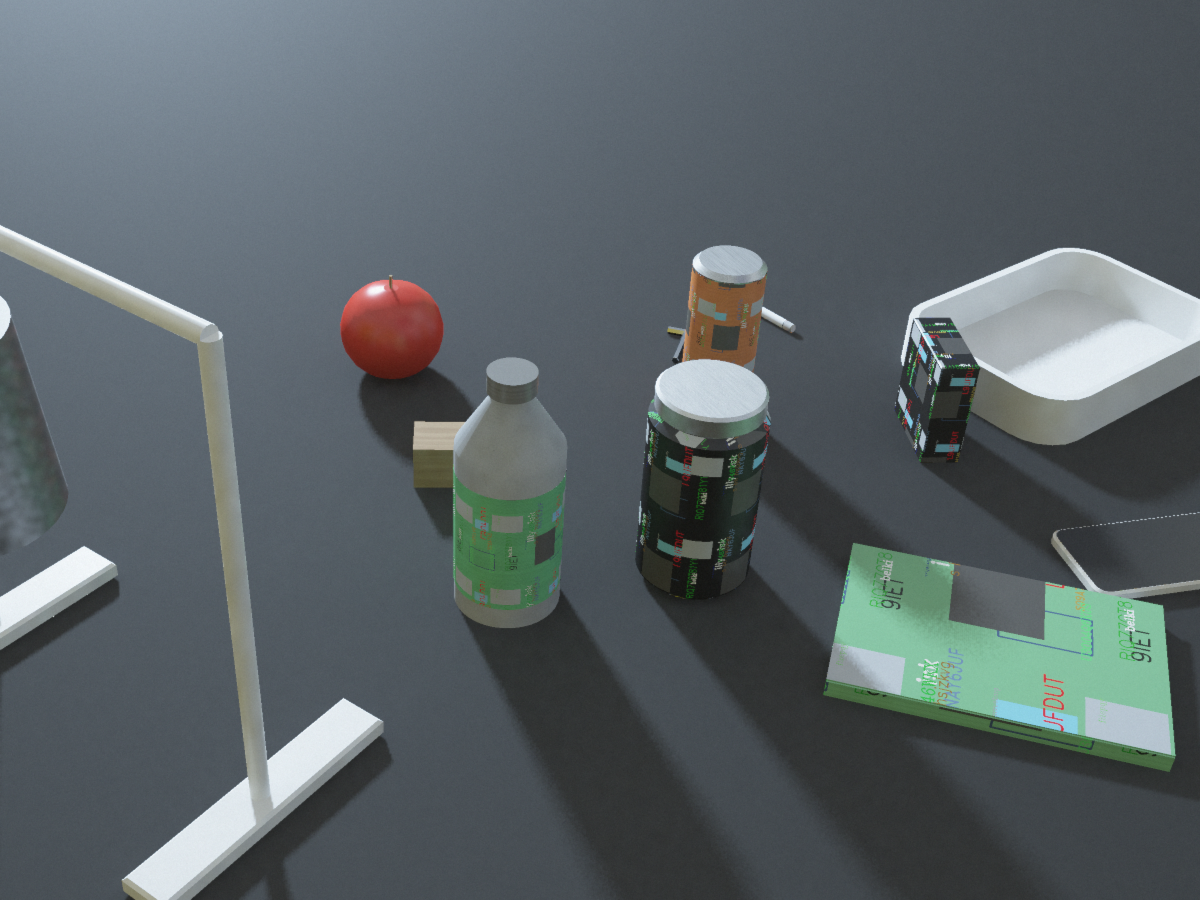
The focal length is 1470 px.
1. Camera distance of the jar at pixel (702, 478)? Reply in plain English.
About 88.0 cm.
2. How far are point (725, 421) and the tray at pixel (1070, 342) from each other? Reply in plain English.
Approximately 49.9 cm.
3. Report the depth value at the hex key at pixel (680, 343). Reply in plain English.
Roughly 119.3 cm.
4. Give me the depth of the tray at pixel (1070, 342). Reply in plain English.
123.5 cm, roughly.
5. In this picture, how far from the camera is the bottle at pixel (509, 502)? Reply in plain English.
It's about 85.4 cm away.
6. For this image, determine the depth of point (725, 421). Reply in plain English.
I'd say 86.1 cm.
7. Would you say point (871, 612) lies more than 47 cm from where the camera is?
Yes
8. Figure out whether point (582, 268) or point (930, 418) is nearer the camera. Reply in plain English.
Point (930, 418), by the look of it.
